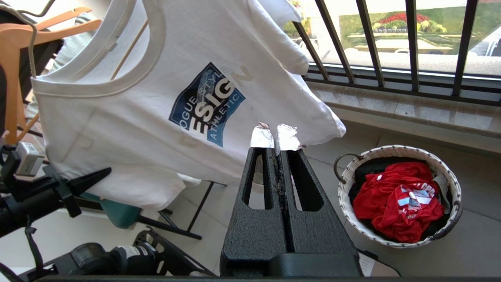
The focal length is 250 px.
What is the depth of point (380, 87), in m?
1.04
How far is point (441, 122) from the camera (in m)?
0.92
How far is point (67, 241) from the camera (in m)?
1.35
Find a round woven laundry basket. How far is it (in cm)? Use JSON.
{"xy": [393, 150], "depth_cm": 94.1}
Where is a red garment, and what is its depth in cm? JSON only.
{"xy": [395, 201], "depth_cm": 84.7}
